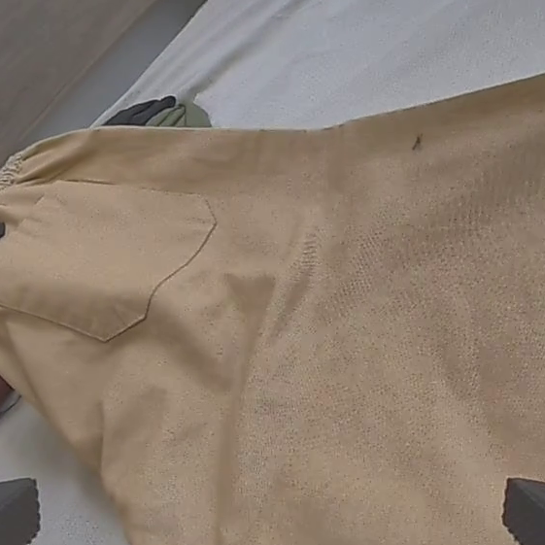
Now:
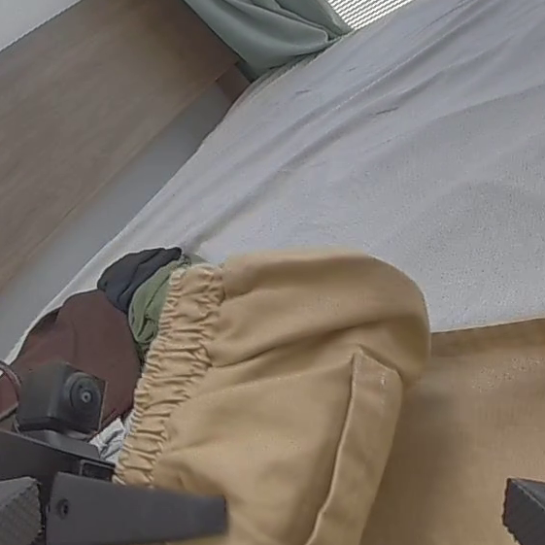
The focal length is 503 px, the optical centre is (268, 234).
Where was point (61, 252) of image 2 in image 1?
[55, 130]
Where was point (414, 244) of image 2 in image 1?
[416, 49]
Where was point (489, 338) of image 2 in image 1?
[500, 100]
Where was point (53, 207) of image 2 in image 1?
[45, 85]
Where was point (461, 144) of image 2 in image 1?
out of view
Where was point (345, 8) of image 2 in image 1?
out of view
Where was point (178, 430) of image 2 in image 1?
moved
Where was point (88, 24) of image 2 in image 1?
out of view
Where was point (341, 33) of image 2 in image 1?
out of view
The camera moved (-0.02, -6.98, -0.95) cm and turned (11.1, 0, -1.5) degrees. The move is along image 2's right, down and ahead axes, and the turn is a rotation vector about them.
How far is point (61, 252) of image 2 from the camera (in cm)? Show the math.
Match in image 1: (55, 130)
Lens distortion: too large to triangulate
Depth ≈ 102.9 cm
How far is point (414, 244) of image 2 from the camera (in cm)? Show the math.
Match in image 1: (416, 49)
Lens distortion: too large to triangulate
Depth ≈ 37.6 cm
